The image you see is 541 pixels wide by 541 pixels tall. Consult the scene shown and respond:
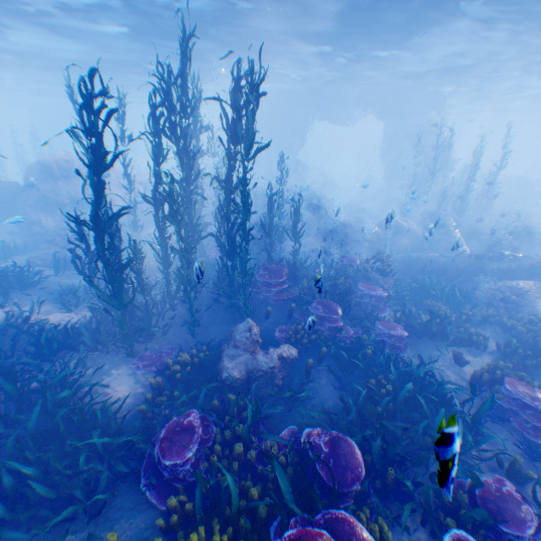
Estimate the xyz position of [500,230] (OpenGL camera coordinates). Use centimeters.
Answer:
(1714, 299, -2012)

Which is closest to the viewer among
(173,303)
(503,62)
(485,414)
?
(485,414)

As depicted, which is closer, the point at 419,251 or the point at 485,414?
the point at 485,414

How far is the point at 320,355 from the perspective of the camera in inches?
322

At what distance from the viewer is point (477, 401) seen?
24.1ft

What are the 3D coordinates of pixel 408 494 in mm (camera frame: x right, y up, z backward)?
(2531, -4110, -4953)

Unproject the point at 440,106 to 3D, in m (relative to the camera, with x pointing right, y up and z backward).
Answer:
(19.30, 18.54, -30.66)

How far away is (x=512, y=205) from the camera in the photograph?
30656mm

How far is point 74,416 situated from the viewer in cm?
596

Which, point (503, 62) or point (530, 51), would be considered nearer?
point (530, 51)

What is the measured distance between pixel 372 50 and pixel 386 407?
74.3 ft

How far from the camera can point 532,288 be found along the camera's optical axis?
37.4 ft

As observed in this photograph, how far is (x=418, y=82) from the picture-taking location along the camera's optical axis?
87.2 feet

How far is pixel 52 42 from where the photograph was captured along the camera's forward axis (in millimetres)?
19141

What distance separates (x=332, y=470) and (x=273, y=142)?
121 ft

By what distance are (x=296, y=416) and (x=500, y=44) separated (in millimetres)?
25047

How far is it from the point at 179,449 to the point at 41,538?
2400 millimetres

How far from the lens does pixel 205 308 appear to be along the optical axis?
9945mm

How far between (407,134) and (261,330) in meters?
31.2

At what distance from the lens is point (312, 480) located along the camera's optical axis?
484 cm

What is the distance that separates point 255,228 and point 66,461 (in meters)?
15.9

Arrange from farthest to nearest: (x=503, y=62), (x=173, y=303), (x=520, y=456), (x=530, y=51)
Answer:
(x=503, y=62)
(x=530, y=51)
(x=173, y=303)
(x=520, y=456)

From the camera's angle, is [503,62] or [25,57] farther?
[25,57]
